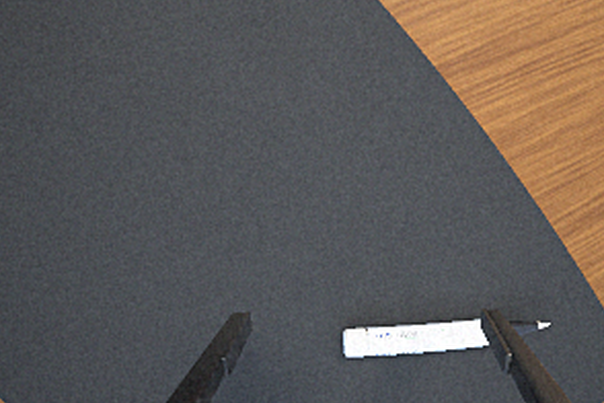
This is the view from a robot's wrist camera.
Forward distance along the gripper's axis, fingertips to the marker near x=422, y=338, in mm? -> 52 millimeters
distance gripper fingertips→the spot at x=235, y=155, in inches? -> 3.0 inches
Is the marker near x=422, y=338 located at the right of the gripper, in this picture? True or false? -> True
